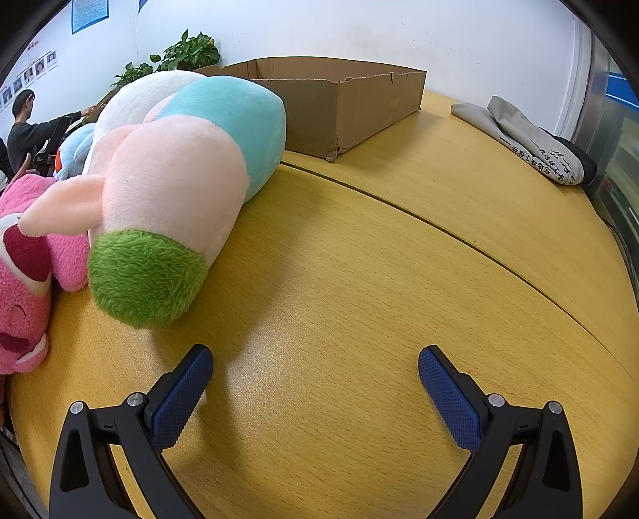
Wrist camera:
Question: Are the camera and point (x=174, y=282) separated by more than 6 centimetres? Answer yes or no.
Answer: yes

